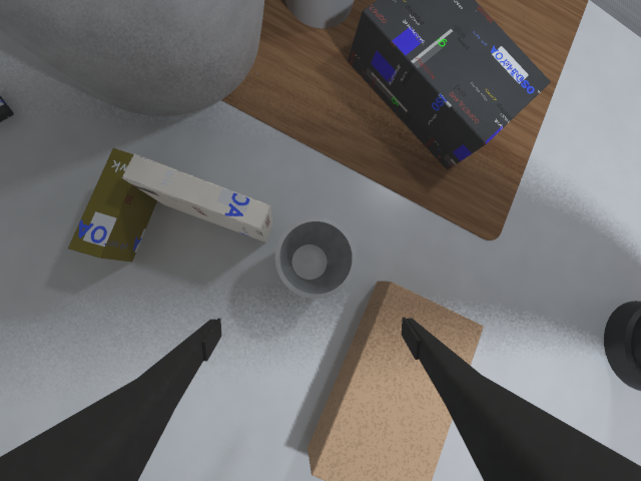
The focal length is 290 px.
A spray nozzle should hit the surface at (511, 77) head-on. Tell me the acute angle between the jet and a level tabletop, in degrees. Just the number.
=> 90
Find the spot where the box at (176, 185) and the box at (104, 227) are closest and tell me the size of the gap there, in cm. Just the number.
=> 0.7
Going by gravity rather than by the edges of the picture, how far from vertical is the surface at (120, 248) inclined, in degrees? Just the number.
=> 0
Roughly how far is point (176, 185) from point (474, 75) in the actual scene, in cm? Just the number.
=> 25.4
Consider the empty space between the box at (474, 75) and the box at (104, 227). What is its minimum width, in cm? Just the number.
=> 21.2
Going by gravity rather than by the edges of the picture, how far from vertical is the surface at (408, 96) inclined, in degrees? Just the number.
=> 0
